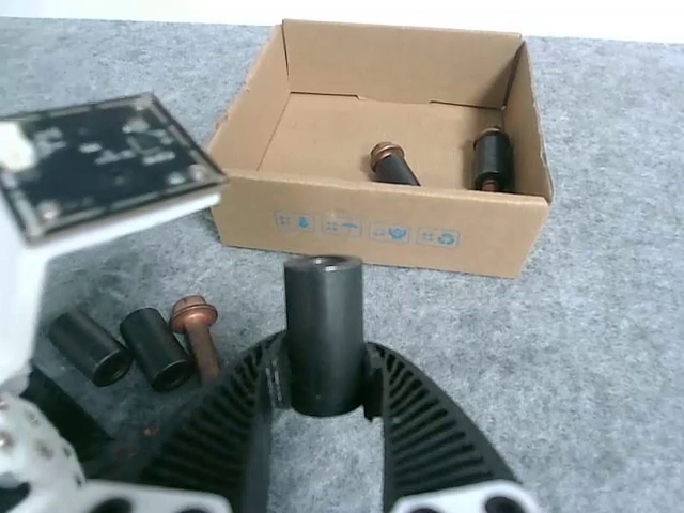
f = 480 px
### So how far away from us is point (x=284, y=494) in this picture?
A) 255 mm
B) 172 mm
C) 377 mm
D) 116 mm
B

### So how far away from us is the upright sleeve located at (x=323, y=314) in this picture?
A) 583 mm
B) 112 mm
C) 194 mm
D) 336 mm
B

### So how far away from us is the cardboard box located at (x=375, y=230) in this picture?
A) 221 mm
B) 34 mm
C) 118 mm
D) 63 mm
A

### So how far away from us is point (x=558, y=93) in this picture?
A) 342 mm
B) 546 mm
A

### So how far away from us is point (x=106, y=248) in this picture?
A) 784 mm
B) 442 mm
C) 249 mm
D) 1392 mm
C

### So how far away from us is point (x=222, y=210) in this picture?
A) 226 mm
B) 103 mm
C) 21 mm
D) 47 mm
A

